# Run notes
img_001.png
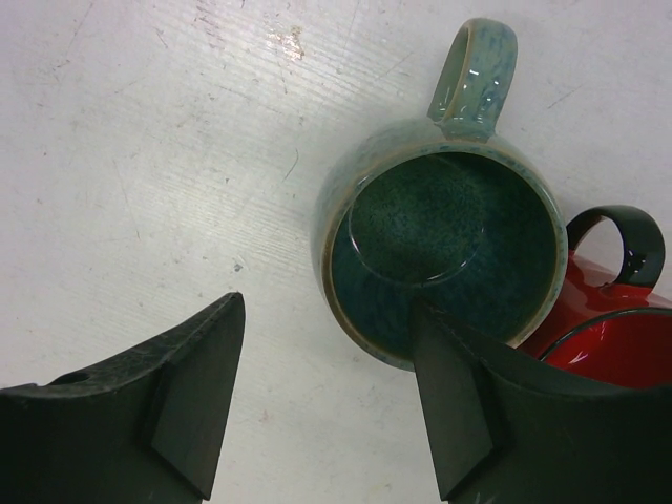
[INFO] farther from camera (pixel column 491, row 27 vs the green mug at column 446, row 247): green mug at column 446, row 247
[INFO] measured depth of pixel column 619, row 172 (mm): 219
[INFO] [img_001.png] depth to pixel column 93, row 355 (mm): 271
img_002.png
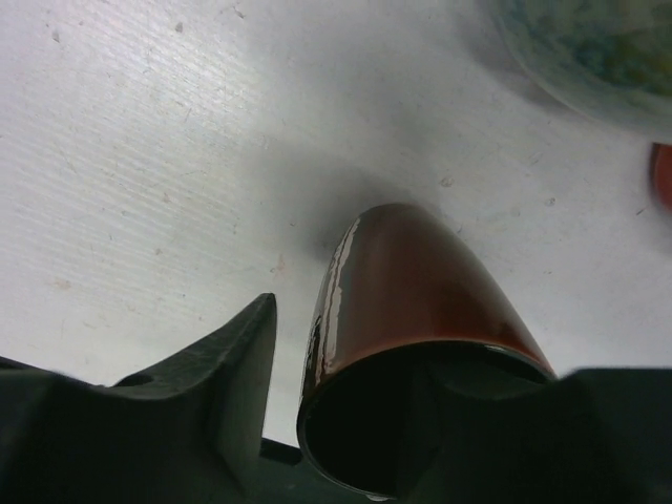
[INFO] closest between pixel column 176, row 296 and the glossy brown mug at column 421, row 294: glossy brown mug at column 421, row 294
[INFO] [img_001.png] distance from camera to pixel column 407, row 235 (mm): 227
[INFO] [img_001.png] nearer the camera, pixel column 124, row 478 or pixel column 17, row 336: pixel column 124, row 478
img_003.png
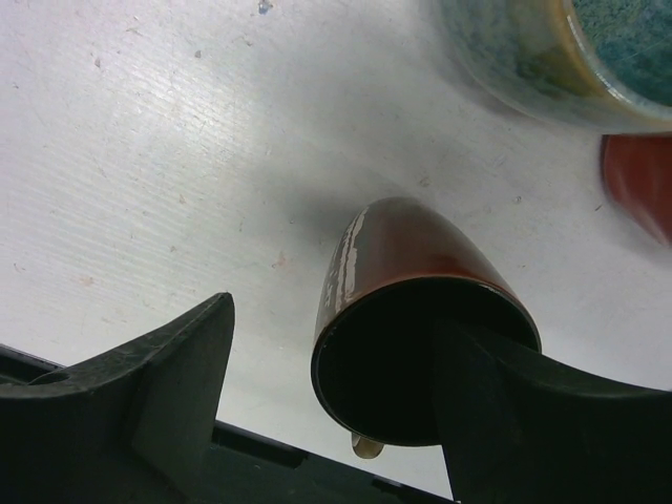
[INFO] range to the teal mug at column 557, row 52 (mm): 83
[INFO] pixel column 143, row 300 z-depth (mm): 214
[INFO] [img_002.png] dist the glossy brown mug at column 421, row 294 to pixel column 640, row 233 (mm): 127
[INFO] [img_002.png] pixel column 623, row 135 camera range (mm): 146
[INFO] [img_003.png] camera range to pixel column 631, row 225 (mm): 190
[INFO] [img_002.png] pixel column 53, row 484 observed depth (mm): 34
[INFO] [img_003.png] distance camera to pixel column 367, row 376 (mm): 145
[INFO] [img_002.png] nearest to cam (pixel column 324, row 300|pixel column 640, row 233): pixel column 324, row 300
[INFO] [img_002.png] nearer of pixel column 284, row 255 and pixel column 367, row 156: pixel column 367, row 156
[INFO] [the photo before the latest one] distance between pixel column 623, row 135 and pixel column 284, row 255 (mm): 135
